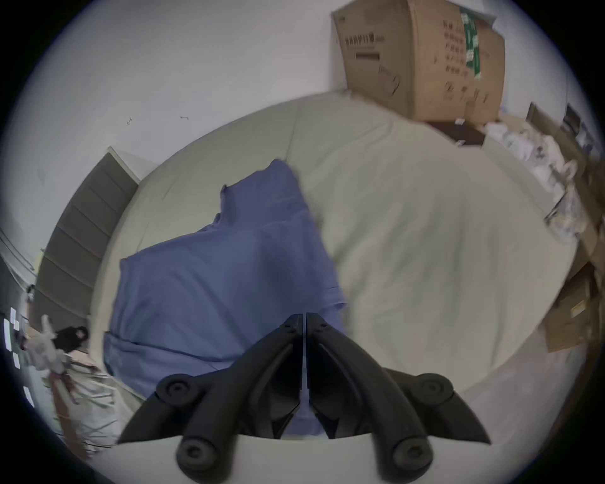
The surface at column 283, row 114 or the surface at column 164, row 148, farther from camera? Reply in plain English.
Probably the surface at column 164, row 148.
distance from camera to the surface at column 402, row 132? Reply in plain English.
Its depth is about 37.8 cm.
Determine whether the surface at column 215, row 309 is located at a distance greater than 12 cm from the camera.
Yes
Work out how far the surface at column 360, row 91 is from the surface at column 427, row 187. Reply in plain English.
They're about 72.3 cm apart.
